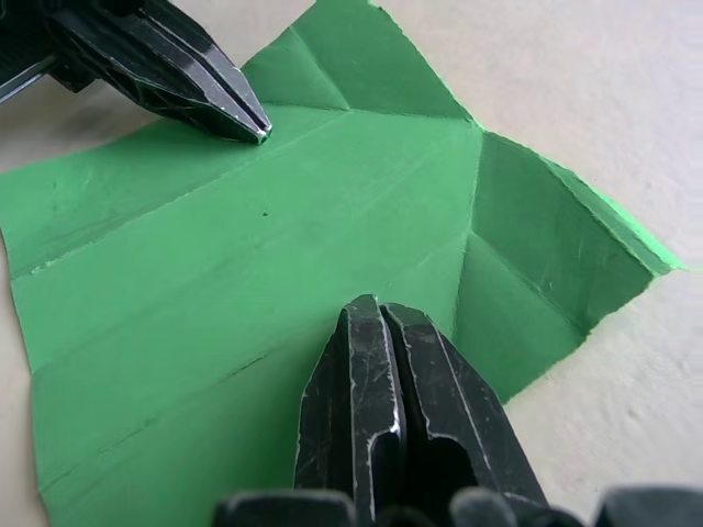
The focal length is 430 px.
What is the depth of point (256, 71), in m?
0.163
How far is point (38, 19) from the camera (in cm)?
12.9
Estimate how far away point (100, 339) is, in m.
0.112
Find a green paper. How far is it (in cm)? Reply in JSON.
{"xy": [187, 266], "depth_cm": 12.0}
